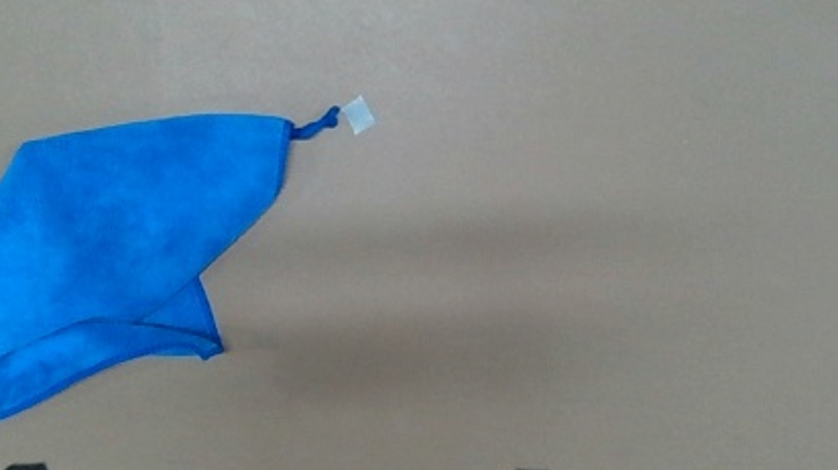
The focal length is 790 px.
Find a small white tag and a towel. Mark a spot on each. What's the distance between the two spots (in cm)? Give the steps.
Small white tag: at (356, 110), depth ≈ 54.1 cm
Towel: at (72, 277), depth ≈ 54.9 cm
Offset across the image ≈ 23.0 cm
Depth offset = 54.9 - 54.1 = 0.8 cm
Distance = √(offset across the image² + depth offset²) = √(23.0² + 0.8²) = 23.0 cm
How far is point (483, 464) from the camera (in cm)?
56.9
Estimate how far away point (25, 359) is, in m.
0.555
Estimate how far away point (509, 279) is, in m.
0.553
